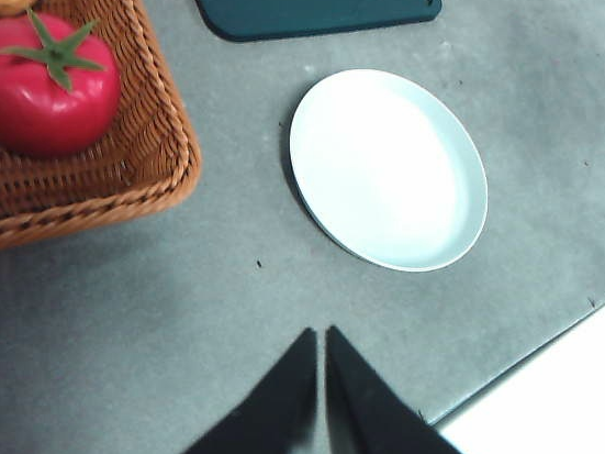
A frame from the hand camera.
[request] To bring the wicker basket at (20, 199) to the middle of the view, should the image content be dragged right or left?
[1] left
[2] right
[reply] [2]
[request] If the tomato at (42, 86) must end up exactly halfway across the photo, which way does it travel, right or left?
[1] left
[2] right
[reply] [2]
